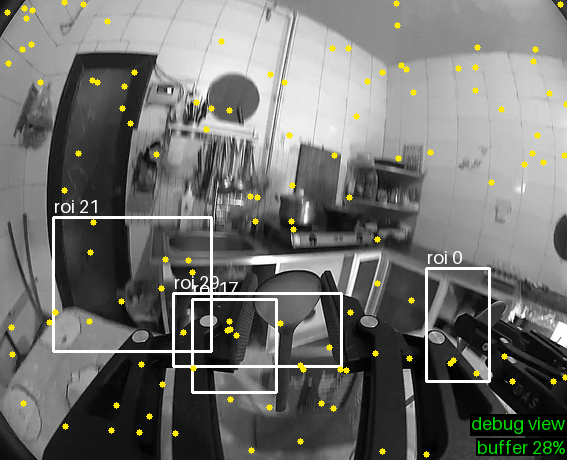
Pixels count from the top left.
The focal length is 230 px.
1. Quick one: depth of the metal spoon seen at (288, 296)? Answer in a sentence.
The depth is 0.12 meters.
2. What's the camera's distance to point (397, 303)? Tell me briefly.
1.51 meters or so.
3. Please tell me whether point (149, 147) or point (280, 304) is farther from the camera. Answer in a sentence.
Point (149, 147) is farther.
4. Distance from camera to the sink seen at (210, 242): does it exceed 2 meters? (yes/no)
no
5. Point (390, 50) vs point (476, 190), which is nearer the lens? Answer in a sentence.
That's point (476, 190).
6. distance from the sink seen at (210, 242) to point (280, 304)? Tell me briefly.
Around 1.15 meters, point to point.
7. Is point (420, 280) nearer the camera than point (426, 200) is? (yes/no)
yes
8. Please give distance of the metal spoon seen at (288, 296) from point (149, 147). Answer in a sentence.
They're about 1.28 meters apart.
